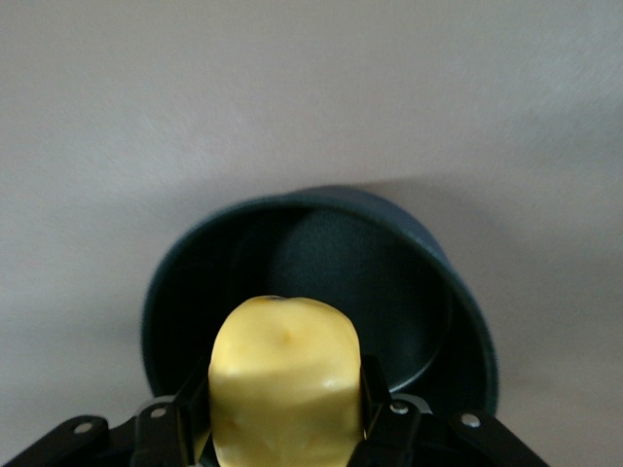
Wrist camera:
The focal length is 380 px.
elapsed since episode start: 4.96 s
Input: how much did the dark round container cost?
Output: I can't tell its price from a photo.
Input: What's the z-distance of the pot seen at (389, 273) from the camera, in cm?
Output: 22.6 cm.
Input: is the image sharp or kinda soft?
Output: It's fairly soft and a bit blurry overall.
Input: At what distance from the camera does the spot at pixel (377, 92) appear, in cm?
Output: 21.6 cm.
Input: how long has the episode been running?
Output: It's been running for 4.96 s.
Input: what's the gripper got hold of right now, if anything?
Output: It looks to be holding a smooth, rounded yellow object between its black fingers.
